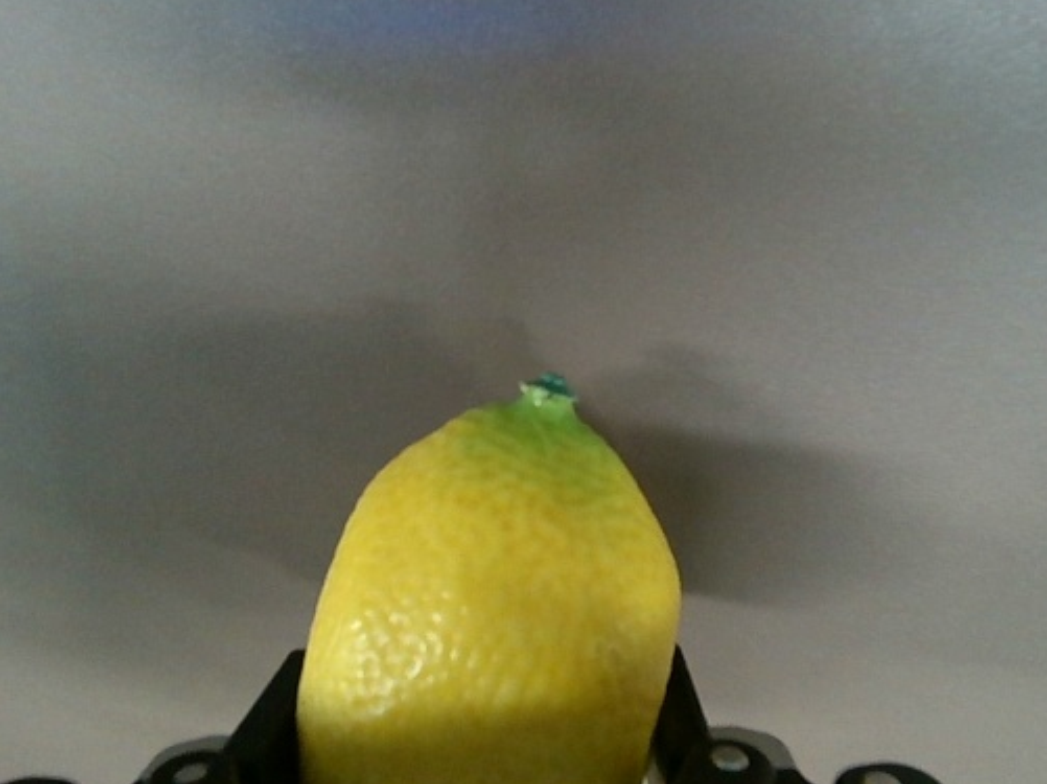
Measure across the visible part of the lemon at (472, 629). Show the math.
True span: about 5.6 cm
Opposite edges: (317, 601), (669, 666)
Apparent span = sqrt((669 - 317)^2 + (666 - 601)^2) = 358 px
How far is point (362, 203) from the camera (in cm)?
14.8
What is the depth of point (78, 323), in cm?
17.4
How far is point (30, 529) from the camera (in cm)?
21.0
